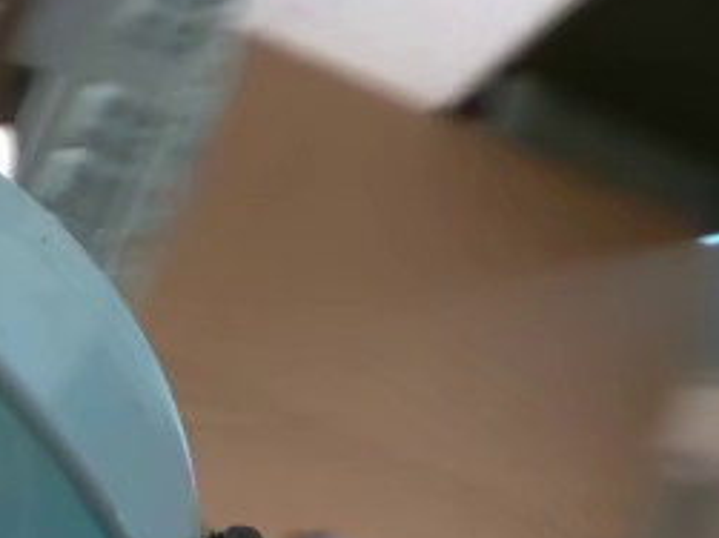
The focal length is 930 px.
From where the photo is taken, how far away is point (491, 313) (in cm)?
122.9

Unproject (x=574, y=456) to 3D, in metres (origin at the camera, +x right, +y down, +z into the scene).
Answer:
(0.270, 0.243, 1.289)

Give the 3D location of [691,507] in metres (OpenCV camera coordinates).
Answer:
(0.593, 0.438, 1.855)

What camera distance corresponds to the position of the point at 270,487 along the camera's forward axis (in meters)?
1.144

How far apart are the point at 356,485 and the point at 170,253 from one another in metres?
0.367

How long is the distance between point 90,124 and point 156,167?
0.142 ft

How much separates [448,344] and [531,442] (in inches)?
6.29

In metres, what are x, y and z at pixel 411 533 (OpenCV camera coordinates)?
(0.057, 0.326, 1.186)

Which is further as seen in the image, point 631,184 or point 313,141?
point 631,184

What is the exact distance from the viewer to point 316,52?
1170mm

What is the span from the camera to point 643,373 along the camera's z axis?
1378 mm

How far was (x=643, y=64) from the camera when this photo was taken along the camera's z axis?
1350 millimetres

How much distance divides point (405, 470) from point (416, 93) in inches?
18.55

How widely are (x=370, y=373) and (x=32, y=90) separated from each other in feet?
2.500

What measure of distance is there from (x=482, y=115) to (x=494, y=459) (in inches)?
17.20

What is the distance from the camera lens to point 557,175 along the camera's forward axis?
4.180ft

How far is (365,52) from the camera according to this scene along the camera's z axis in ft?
3.680

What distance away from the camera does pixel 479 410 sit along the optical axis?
3.990 ft

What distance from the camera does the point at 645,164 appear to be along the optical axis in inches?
54.86
